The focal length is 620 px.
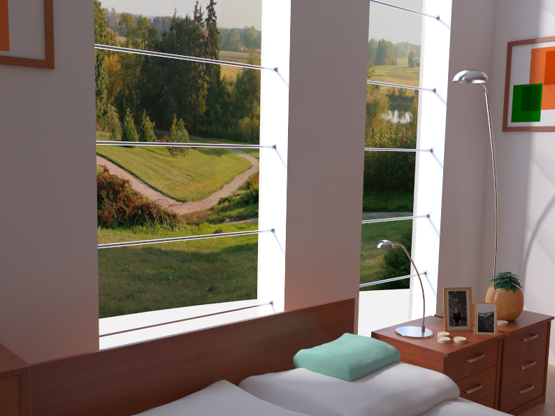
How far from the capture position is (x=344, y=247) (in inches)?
119

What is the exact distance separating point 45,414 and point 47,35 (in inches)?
46.1

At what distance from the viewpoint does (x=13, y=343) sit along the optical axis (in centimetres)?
198

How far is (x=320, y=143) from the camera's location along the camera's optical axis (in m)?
2.84

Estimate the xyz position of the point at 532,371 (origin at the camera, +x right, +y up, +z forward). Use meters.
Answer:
(1.20, -0.77, 2.92)

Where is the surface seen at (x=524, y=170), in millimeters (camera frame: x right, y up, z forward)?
(1436, 214, 3645)

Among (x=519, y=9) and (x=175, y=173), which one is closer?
(x=519, y=9)

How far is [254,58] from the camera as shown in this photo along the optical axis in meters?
4.94

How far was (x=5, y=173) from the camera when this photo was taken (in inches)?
75.7

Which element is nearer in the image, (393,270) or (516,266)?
(516,266)

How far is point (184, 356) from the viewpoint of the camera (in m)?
2.12

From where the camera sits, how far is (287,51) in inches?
106

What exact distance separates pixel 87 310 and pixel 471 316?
1.62 meters

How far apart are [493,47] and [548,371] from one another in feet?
6.23

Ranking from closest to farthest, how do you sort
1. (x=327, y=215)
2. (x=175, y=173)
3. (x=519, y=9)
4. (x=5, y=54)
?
(x=5, y=54), (x=327, y=215), (x=519, y=9), (x=175, y=173)

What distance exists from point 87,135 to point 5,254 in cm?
47

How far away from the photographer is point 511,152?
370cm

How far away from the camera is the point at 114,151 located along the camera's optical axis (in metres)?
4.41

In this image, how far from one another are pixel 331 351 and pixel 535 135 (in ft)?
6.78

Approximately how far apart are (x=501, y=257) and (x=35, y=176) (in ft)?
9.22

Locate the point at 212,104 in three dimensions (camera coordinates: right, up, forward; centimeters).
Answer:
(-50, 80, 481)

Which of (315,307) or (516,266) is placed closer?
(315,307)

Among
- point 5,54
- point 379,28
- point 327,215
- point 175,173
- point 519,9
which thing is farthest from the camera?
point 379,28
